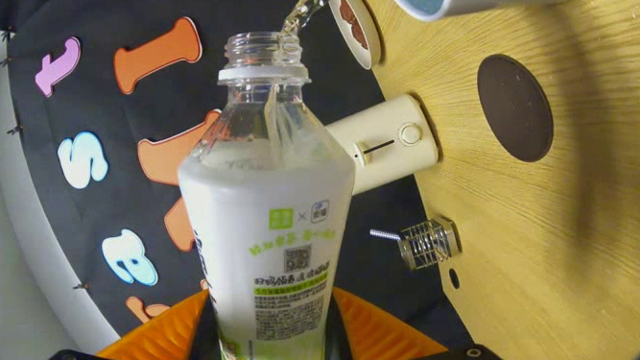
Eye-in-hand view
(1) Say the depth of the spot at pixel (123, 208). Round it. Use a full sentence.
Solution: The range from the camera to the spot at pixel (123, 208) is 0.81 m.
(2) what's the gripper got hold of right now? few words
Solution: a plastic bottle with a label
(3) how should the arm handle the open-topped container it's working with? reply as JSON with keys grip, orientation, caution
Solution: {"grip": "gentle but firm around the body, don't squeeze the plastic", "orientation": "keep the open neck up", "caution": "move slowly, there's no cap so it can spill"}
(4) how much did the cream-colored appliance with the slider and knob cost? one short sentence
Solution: Can't tell its price from a photo.
